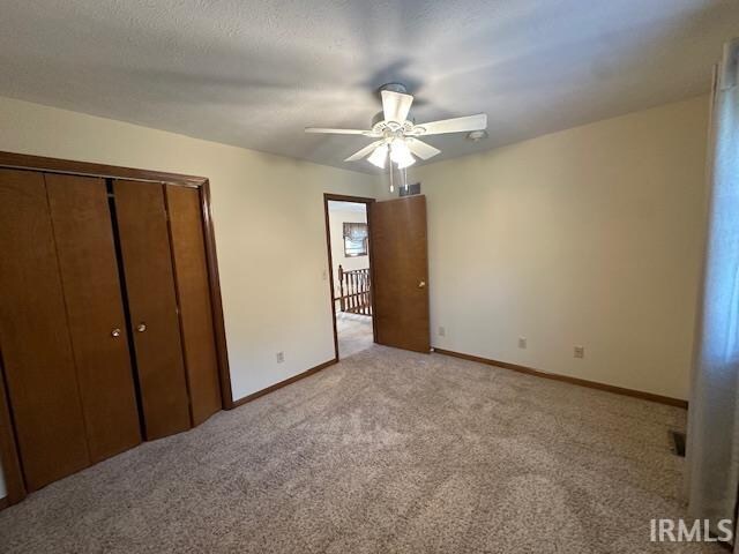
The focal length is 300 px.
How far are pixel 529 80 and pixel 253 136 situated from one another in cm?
203

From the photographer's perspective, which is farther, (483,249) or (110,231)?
(483,249)

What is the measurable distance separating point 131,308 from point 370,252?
107 inches

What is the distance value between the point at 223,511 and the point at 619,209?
353 cm

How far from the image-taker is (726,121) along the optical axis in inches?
51.7

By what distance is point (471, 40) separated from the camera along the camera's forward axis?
1.41 metres

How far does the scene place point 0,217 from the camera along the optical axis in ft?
5.59

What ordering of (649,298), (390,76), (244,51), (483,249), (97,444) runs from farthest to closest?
(483,249) → (649,298) → (97,444) → (390,76) → (244,51)

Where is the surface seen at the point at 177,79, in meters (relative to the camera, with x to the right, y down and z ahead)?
(-1.04, -1.07, 1.63)

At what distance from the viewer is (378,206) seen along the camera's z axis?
13.1 ft

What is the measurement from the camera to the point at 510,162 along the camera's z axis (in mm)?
3037

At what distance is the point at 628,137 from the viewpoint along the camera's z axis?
95.4 inches

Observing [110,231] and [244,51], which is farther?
[110,231]

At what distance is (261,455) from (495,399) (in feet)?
6.39

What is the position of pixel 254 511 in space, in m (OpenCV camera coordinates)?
(-0.62, 1.27, 1.64)

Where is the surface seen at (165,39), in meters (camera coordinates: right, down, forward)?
(-0.89, -1.04, 1.32)

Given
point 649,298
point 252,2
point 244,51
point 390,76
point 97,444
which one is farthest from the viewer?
point 649,298

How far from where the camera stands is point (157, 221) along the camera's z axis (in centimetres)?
228

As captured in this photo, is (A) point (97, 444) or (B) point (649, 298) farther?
(B) point (649, 298)

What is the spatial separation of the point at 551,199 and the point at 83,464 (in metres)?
4.23

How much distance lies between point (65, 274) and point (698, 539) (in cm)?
370

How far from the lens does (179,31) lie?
1281 millimetres

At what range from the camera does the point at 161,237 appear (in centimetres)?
230
